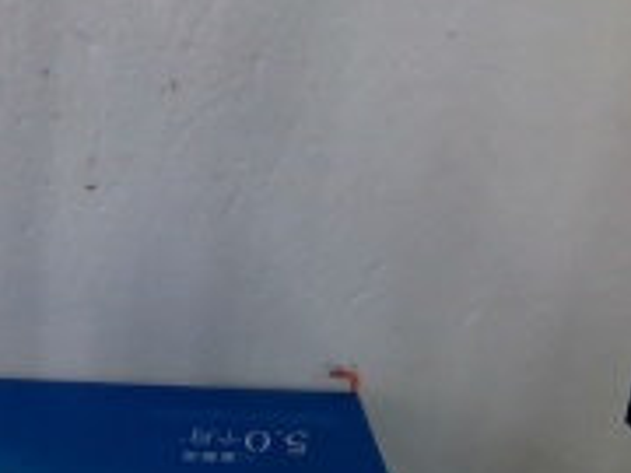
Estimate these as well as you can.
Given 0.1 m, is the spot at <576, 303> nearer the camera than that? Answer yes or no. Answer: No.
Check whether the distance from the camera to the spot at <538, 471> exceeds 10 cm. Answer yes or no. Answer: Yes.
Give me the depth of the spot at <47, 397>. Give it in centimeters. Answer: 20.3 cm.
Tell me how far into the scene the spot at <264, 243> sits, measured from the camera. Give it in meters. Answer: 0.210 m.
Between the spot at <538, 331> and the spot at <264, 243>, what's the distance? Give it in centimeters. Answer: 8.5 cm.
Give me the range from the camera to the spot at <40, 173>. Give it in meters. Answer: 0.194 m.
